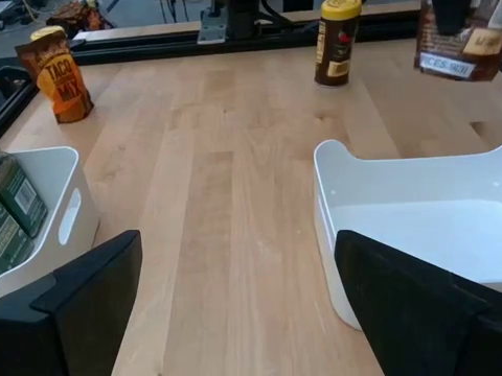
### 40 mm: is the brown packet at column 44, row 55 wider than that? (yes/no)
Yes.

### Need the brown packet at column 44, row 55's length. Report lengths in mm. Roughly is fine. Answer in a sentence.
My estimate is 117 mm.

### depth from camera for the brown packet at column 44, row 55
Report lengths in mm. Roughly is fine. Answer in a sentence.
It's 448 mm away.

